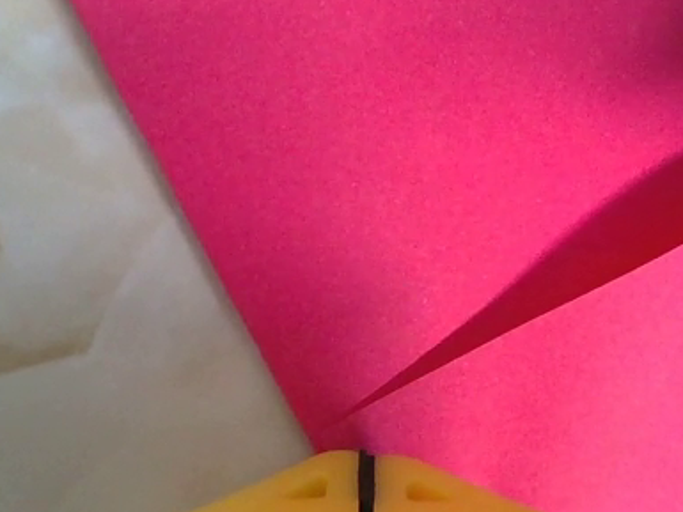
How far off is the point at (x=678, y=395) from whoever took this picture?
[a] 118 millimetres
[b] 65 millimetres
[a] 118 millimetres
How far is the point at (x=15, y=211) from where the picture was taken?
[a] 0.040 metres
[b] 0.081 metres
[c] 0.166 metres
[b] 0.081 metres
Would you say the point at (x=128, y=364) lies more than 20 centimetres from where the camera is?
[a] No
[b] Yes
[a] No
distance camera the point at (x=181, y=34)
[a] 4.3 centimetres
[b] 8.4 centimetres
[b] 8.4 centimetres
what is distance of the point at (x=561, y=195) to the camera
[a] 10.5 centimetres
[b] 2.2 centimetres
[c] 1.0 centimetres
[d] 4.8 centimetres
[a] 10.5 centimetres
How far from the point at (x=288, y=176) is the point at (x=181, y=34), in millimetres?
22 millimetres
